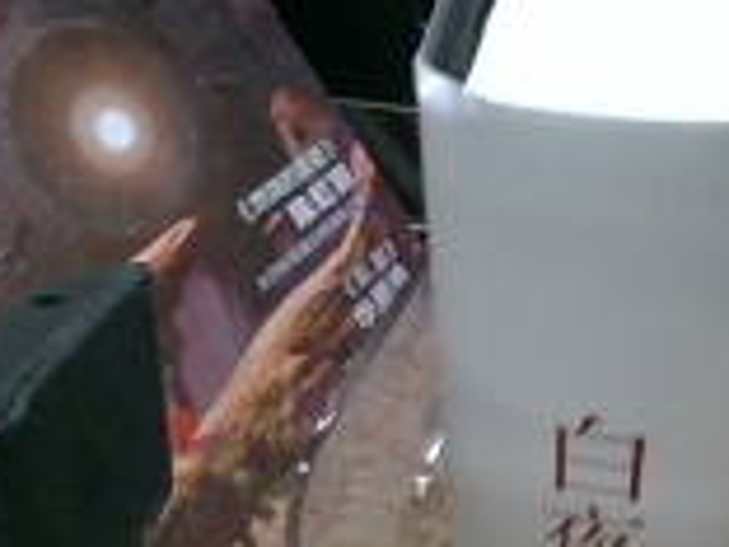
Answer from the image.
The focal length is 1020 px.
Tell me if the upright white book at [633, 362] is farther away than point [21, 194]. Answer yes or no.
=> no
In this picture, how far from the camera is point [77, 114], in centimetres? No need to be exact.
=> approx. 24 cm
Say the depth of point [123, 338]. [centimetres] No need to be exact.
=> approx. 9 cm
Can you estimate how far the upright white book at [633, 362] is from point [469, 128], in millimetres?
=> approx. 28 mm
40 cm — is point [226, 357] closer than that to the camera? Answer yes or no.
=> yes
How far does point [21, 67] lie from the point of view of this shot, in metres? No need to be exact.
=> approx. 0.23 m
